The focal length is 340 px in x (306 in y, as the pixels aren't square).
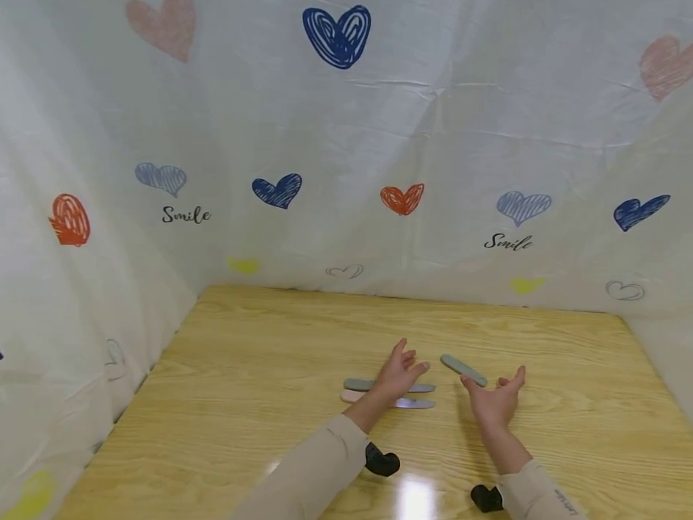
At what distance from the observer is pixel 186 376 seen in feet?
2.203

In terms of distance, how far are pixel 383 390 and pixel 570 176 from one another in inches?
18.26

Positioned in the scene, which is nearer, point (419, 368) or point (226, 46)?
point (226, 46)

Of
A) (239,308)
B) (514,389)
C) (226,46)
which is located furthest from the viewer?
(239,308)

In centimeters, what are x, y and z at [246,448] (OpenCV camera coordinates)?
(-15.7, 33.3, 56.2)

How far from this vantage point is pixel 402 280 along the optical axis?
759mm

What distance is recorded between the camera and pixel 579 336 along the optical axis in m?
0.735

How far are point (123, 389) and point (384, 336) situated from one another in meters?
0.474

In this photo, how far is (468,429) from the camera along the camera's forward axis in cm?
57.8

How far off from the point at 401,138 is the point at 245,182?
0.950 ft

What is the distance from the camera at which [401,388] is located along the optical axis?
0.540 m

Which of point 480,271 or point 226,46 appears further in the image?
point 480,271

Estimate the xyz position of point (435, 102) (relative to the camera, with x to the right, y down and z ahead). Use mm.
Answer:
(112, -219, 418)

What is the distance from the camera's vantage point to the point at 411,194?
54.8cm

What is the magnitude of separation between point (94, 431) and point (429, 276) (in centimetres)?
63.8

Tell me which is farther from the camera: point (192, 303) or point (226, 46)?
point (192, 303)

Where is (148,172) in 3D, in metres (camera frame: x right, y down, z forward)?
(-0.325, -0.160, 0.606)

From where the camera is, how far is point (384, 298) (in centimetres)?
83.7

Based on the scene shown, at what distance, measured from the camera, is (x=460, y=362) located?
2.203ft

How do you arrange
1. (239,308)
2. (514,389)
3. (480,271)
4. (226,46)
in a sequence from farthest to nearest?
(239,308) → (480,271) → (514,389) → (226,46)

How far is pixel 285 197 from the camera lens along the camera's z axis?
1.973 feet

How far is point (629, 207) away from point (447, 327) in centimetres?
43.0

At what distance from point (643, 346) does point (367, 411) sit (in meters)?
0.666
